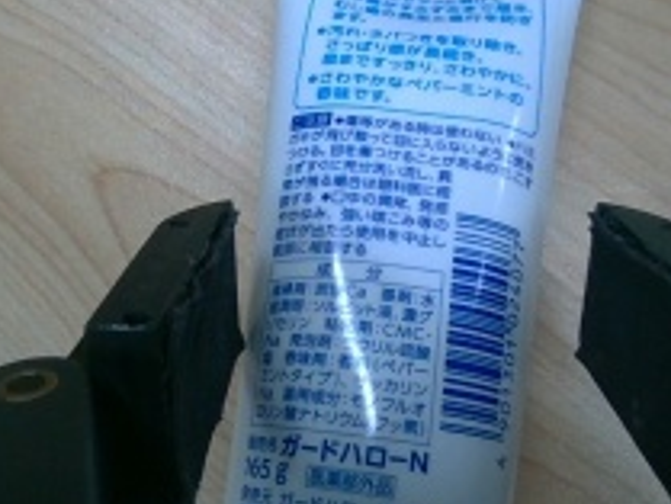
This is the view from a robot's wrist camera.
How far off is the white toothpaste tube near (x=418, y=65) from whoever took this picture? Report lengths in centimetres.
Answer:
12.1 centimetres
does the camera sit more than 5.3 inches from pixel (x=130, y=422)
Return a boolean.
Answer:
False
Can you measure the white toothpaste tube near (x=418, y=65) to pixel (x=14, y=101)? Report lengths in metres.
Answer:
0.083 metres
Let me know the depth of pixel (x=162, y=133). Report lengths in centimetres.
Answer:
13.8 centimetres
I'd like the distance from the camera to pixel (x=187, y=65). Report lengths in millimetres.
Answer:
140 millimetres
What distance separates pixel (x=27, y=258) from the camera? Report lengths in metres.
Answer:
0.136 metres
